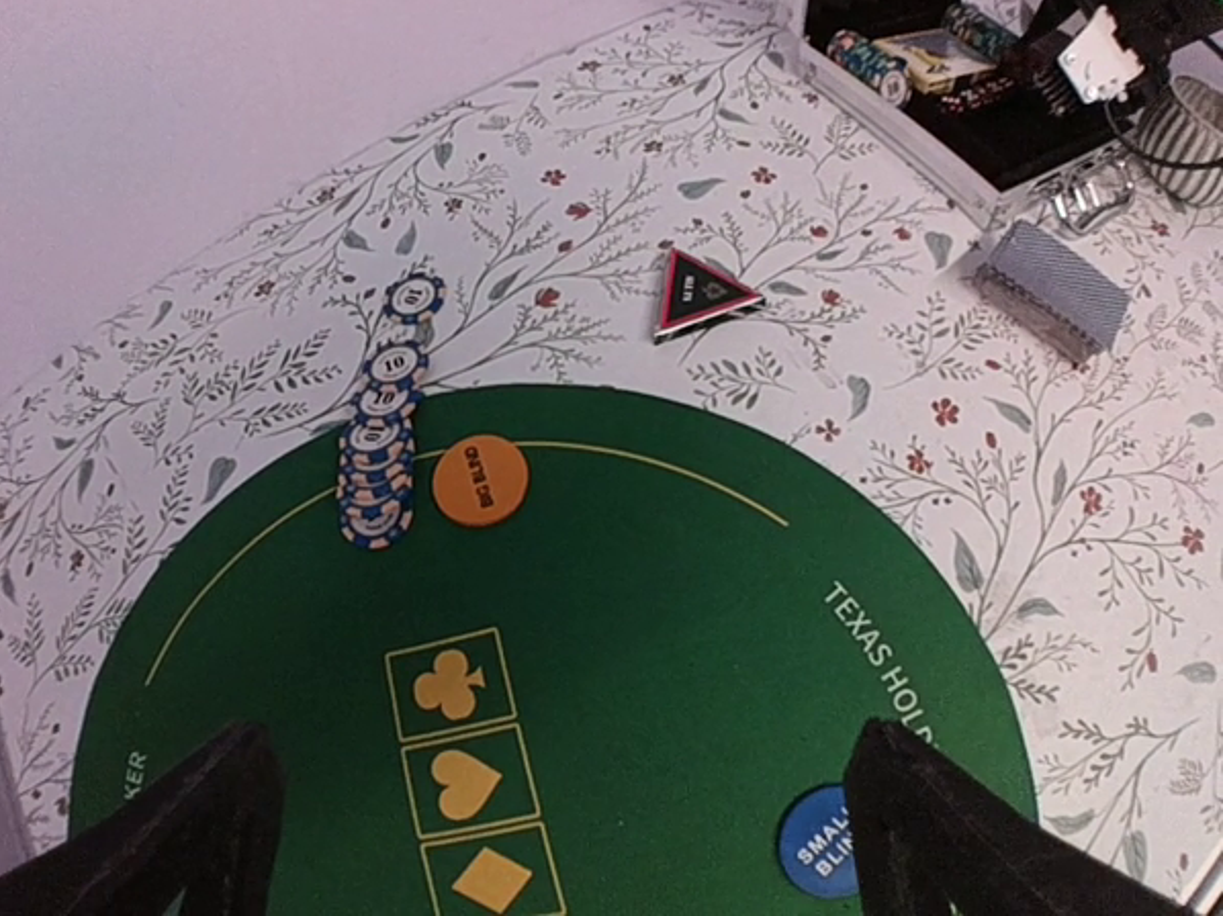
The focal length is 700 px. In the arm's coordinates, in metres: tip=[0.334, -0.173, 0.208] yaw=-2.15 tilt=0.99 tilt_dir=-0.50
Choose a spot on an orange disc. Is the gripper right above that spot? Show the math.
Orange disc: pixel (481, 479)
Where the gripper would land: (622, 785)
Offset right in the picture ≈ -0.065 m
Offset up in the picture ≈ 0.146 m
Picture right, in the arm's axes = (cos(yaw), sin(yaw)) = (cos(-2.15), sin(-2.15)) = (-0.547, -0.837)
Picture up, in the arm's axes = (-sin(yaw), cos(yaw)) = (0.837, -0.547)
Move = offset right × picture right + offset up × picture up = -0.065 × (-0.547, -0.837) + 0.146 × (0.837, -0.547) = (0.158, -0.025) m
Goal = tip + move = (0.334, -0.173) + (0.158, -0.025) = (0.492, -0.198) m
Length of the move = √(0.158² + (-0.025)²) = 0.160 m
Lined up (within 0.02 m)? 0.160 ≥ 0.02, so no
